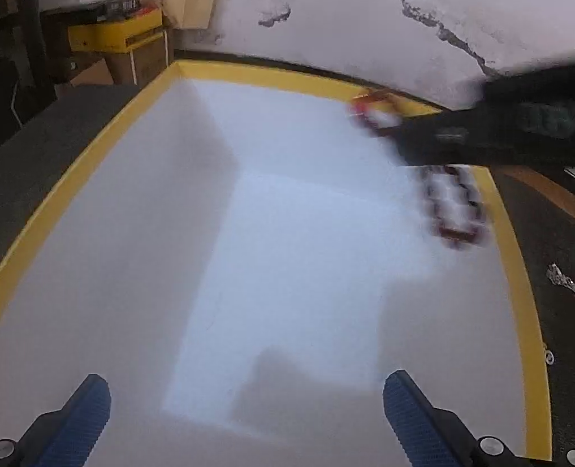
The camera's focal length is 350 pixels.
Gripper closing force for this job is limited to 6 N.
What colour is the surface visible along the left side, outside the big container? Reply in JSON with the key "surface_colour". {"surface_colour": "dark grey"}
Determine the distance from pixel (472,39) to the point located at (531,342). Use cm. 153.4
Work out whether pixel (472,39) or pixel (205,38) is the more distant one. pixel (205,38)
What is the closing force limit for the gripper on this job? 6 N
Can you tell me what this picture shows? A close view down into an empty white container with a yellow rim, with dark gripper tips at the bottom and a blurry dark object at the upper right.
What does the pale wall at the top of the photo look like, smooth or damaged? patchy, with peeling marks
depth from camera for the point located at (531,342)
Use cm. 13.1
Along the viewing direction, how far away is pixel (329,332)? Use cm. 22.8
